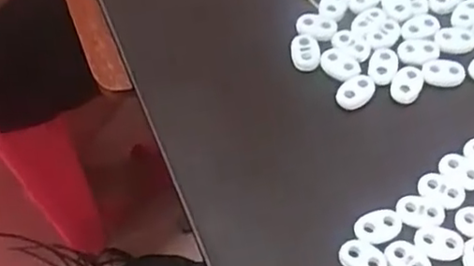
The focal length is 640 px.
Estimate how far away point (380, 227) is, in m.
0.292
